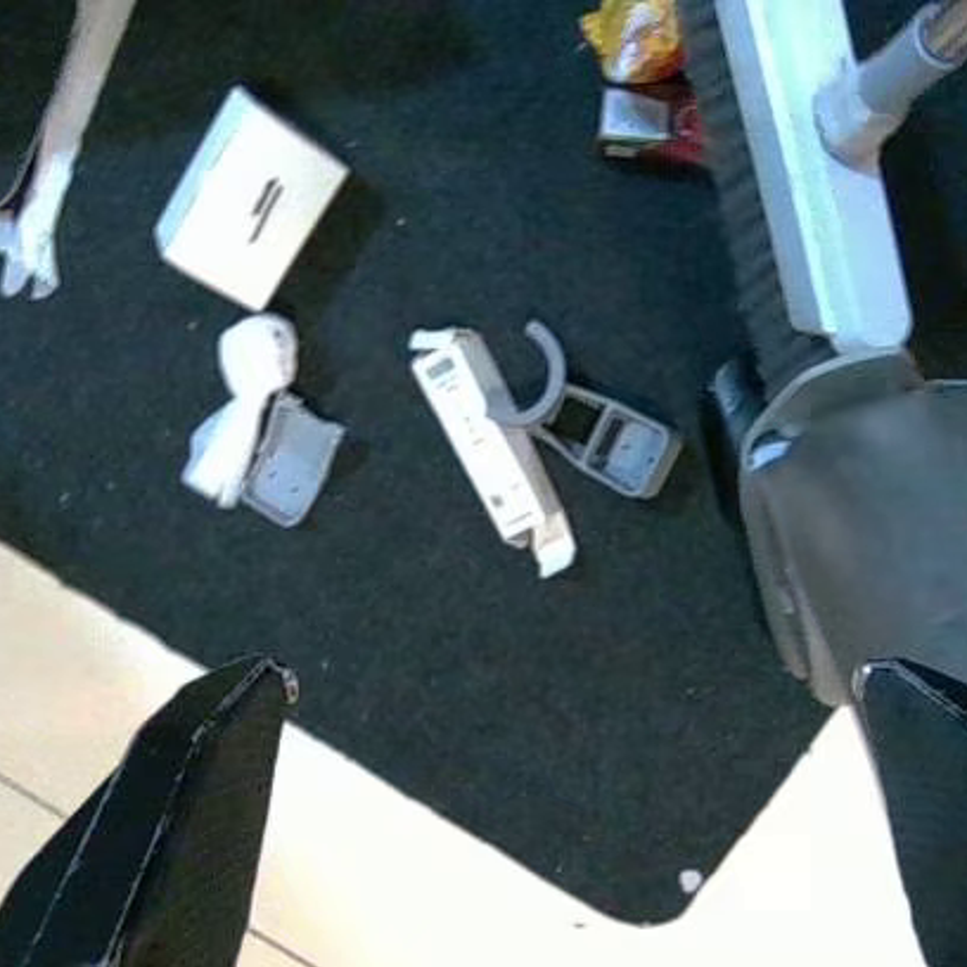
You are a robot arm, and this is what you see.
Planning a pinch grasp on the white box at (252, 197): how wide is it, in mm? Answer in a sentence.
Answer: The white box at (252, 197) measures 79 mm across.
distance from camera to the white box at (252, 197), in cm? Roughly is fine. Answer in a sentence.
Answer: From the lens, the white box at (252, 197) is about 55 cm away.
